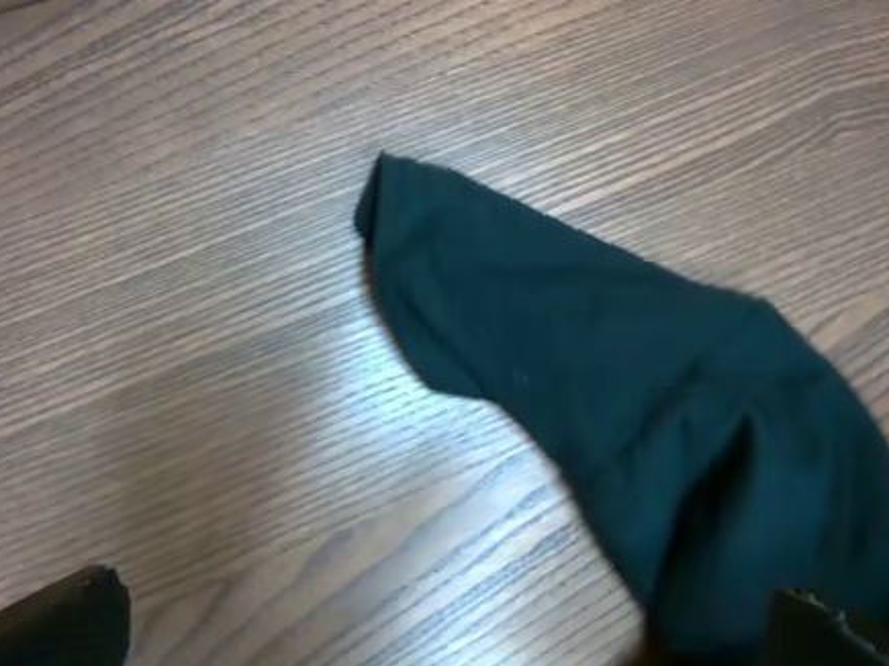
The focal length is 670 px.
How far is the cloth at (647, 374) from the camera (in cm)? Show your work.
Actual size ≈ 11.7 cm
Endpoints: (556, 460), (737, 292)
Size in the image = √((737 - 556)² + (460 - 292)²) = 247 px
Depth = focal length × actual size / size in the image = 670 × 11.7 / 247 = 31.7 cm
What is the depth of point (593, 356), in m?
0.296
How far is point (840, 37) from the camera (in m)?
0.333
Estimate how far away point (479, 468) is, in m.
0.298
